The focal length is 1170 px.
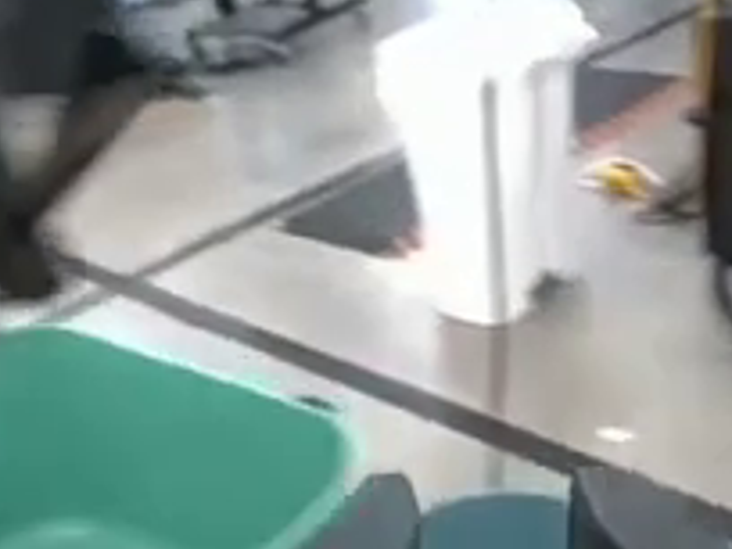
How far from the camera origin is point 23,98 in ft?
1.086

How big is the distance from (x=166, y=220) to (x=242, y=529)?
2.879 meters

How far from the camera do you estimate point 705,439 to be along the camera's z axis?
2.036 m

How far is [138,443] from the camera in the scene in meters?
0.587

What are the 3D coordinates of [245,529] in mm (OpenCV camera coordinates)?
(-57, 121, 548)

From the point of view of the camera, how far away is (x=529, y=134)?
7.796ft

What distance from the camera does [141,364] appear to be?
1.850 feet

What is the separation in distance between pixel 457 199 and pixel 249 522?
1.872m

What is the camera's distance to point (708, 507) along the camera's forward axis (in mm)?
1866

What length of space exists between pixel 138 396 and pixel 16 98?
27.2 centimetres

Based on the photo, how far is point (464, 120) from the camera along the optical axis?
2.264 metres

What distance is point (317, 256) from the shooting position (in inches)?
117.32

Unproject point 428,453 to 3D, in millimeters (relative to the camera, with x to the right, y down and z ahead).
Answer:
(117, 334, 2139)

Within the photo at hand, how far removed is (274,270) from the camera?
115.75 inches

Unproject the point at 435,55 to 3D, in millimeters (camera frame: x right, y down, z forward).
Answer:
(139, -430, 2299)
